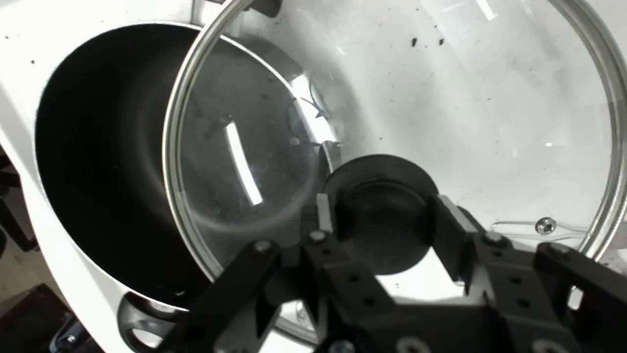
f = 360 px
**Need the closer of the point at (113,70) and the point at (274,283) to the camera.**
Of the point at (113,70) and the point at (274,283), the shallower in depth is the point at (274,283).

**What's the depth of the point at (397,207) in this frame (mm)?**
The point at (397,207) is at a depth of 152 mm.

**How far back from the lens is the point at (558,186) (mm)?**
The range from the camera to the point at (558,186) is 329 mm.

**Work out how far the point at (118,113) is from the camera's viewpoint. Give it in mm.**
The camera sees the point at (118,113) at a depth of 369 mm.

